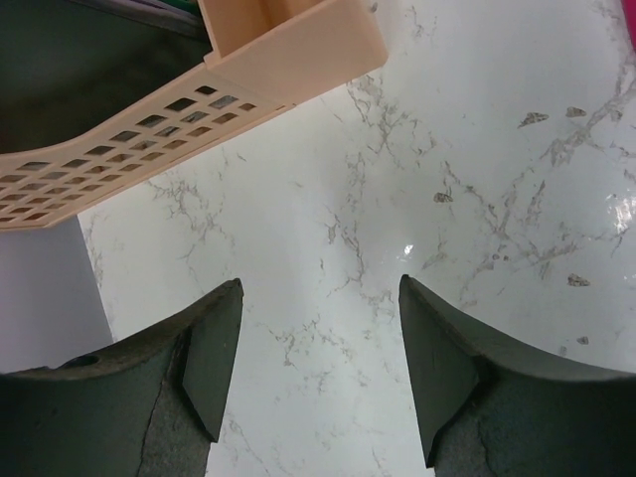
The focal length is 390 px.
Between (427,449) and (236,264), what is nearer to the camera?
(427,449)

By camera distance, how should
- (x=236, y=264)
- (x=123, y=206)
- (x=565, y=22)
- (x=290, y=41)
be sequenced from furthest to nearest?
(x=123, y=206) > (x=236, y=264) > (x=565, y=22) > (x=290, y=41)

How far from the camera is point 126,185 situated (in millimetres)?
301

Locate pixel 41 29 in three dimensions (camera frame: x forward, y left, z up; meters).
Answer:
(0.130, 0.095, 0.071)

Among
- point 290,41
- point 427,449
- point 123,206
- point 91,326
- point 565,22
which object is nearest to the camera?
point 427,449

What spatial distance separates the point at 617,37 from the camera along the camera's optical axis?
19.3cm

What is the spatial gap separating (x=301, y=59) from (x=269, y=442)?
0.26 metres

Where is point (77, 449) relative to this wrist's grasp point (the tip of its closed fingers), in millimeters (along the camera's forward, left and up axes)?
(-94, 34, -12)

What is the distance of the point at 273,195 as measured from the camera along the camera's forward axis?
10.46 inches

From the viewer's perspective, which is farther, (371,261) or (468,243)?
(371,261)

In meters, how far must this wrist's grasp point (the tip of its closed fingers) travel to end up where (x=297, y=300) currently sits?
0.12

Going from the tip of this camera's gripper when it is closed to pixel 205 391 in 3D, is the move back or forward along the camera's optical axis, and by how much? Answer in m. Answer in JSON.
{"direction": "back", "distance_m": 0.047}

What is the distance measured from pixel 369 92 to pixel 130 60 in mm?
131

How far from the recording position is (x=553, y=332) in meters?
0.22

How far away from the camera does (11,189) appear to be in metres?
0.24

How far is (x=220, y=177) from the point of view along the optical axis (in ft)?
0.91

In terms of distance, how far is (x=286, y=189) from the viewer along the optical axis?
262 mm

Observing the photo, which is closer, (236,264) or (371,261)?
(371,261)

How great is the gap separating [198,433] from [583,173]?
21.8cm

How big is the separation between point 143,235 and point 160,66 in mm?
161

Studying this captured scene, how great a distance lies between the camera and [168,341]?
0.09m

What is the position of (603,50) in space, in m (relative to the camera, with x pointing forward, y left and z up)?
(0.196, -0.142, 0.096)

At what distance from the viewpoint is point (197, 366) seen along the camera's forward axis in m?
0.10

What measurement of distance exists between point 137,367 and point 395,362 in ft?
0.68

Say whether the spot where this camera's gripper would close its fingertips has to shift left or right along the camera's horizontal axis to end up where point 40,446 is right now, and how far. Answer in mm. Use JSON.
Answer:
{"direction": "left", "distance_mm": 34}

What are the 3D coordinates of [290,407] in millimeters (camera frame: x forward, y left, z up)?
(281, 24, -122)

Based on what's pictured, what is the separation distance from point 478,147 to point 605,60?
72 millimetres
